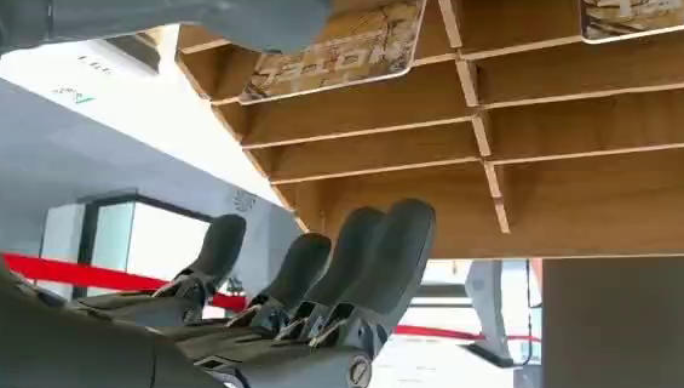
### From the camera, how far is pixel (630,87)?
The camera is 17.1 centimetres from pixel (630,87).

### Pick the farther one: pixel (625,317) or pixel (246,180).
Pixel (246,180) lies farther out.

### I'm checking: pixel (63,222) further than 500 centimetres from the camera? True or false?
False.

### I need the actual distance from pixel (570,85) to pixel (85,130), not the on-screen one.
roughly 264.8 centimetres

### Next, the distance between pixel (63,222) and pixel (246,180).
Best guess: 375.7 centimetres.

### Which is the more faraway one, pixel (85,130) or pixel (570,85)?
Pixel (85,130).

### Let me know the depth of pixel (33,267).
It's 103.6 centimetres away.

